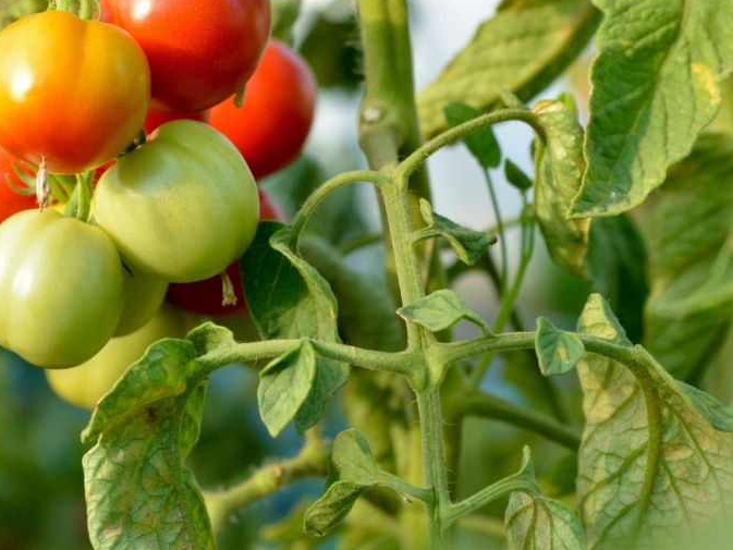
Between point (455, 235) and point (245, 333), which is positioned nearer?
point (455, 235)

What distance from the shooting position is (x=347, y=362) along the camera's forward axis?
0.33m

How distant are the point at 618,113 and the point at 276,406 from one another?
0.16m

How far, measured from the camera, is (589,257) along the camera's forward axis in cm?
48

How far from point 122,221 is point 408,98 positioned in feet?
0.45

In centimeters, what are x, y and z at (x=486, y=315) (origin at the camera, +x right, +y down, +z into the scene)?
(14, 5, 134)

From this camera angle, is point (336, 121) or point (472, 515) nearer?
point (472, 515)

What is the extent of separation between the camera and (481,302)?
6.00ft

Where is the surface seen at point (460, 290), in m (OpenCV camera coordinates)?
(0.06, 0.01, 0.76)

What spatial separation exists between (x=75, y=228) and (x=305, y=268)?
0.09 m

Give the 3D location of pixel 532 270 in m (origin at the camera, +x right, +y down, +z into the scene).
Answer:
(0.17, 0.00, 1.20)

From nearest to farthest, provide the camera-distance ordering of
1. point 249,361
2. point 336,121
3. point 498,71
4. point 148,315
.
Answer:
1. point 249,361
2. point 148,315
3. point 498,71
4. point 336,121

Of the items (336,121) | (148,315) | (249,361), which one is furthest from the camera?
(336,121)

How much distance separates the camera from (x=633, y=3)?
413mm

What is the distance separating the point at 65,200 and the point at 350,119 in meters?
0.65

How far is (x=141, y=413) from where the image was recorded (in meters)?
0.35

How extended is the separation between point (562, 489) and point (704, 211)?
0.14m

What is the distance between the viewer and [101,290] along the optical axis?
15.0 inches

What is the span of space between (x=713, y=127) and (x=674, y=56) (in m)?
0.17

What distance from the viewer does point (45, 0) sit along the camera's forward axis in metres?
0.45

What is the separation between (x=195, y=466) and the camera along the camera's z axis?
1141mm

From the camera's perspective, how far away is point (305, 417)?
1.09 ft
